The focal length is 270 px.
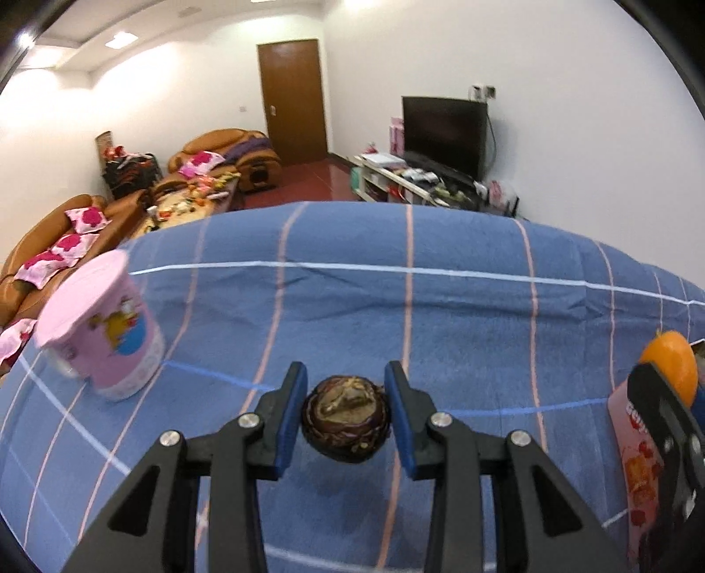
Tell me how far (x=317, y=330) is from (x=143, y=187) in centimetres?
379.1

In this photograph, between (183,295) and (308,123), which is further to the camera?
(308,123)

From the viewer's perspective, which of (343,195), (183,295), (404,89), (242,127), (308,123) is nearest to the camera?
(183,295)

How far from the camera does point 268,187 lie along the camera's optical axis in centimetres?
282.6

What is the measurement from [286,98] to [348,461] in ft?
13.982

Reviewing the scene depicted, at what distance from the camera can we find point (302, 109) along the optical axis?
320.1 centimetres

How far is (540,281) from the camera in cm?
15.3

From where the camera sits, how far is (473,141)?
1.090 m

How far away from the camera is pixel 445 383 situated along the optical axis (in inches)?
5.92

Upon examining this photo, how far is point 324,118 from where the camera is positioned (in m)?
3.405

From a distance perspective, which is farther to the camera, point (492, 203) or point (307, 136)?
point (307, 136)

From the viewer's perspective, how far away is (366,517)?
0.099 metres

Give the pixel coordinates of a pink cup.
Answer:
[104,326]

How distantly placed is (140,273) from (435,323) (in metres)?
0.303

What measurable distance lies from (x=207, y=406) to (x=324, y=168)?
3.838 meters

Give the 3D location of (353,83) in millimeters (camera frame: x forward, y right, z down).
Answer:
(2357, 99, -2512)

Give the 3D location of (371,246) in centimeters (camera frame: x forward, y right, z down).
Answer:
(18.1, 1.8, -3.8)

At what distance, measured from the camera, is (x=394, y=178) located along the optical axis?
5.062 ft
